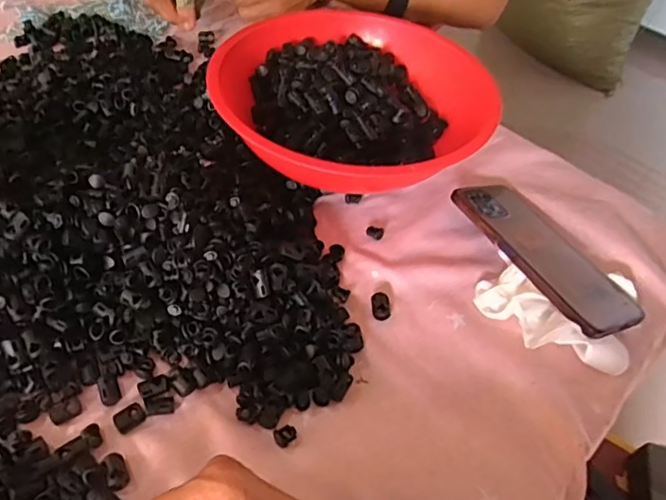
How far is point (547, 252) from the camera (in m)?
0.461
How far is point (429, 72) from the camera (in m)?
0.495
